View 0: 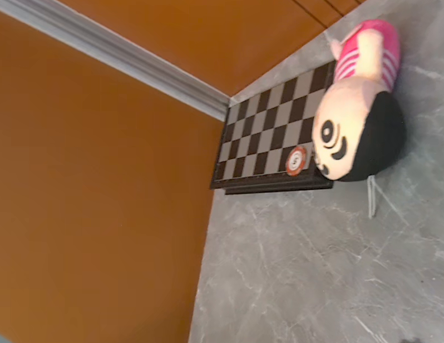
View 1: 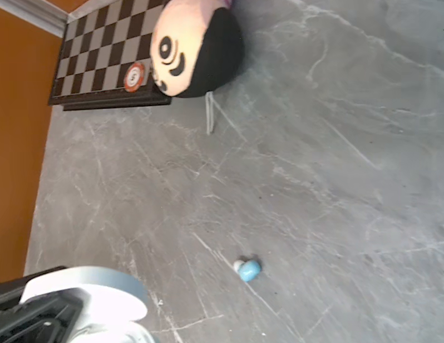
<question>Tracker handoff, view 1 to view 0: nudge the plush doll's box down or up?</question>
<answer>Down</answer>
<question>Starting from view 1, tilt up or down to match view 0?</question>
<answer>Up</answer>
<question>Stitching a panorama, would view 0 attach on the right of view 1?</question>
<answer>No</answer>
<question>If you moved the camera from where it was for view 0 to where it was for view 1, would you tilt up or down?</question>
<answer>Down</answer>
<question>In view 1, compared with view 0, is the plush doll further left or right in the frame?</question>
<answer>Left</answer>
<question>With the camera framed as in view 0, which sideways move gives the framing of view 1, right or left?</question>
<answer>Right</answer>
